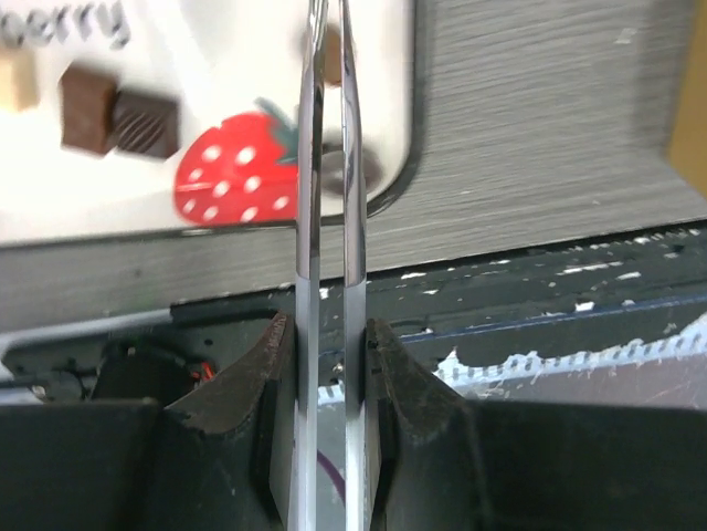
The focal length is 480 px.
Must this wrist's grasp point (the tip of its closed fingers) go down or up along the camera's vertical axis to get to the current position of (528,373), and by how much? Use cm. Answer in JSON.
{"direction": "down", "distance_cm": 6.5}

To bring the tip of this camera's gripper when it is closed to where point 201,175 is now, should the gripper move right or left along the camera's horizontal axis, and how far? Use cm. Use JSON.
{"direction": "left", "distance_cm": 7.0}

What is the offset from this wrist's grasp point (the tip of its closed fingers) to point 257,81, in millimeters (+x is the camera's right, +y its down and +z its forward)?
(-35, -102, 65)

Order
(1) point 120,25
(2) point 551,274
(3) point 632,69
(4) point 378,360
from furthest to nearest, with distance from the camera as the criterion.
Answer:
(2) point 551,274, (3) point 632,69, (1) point 120,25, (4) point 378,360

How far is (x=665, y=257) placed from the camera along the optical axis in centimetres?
30.6

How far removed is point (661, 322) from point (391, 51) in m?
0.277

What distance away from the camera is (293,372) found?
139 mm

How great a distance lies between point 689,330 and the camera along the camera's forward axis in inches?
13.80

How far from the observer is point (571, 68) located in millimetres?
223

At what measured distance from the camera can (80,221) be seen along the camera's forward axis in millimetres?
250

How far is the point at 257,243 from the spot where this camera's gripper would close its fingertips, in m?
0.143

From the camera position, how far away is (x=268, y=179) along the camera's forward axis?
246mm

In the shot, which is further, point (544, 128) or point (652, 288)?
point (652, 288)

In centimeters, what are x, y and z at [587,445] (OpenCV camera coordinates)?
(1.6, 1.2, 3.3)

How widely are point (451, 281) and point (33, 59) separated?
249mm

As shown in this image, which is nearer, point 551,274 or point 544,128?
point 544,128

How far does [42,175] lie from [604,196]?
30.3 centimetres

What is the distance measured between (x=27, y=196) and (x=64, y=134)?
61mm

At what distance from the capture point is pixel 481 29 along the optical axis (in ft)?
0.687

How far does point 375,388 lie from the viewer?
95mm

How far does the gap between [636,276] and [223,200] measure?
0.866 ft

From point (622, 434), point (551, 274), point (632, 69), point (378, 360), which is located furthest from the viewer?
point (551, 274)

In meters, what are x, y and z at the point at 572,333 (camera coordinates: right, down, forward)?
(0.156, 0.049, 0.345)

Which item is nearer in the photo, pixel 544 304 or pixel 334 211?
pixel 334 211

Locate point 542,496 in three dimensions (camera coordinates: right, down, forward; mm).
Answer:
(12, 15, 31)

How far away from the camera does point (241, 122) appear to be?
22.6 cm
